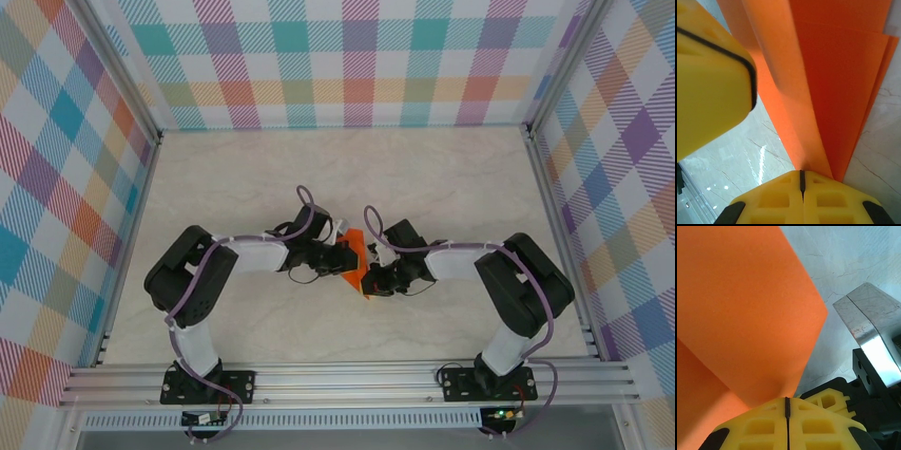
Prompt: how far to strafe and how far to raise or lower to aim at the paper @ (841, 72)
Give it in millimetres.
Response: Right by 12 millimeters, then up by 57 millimeters

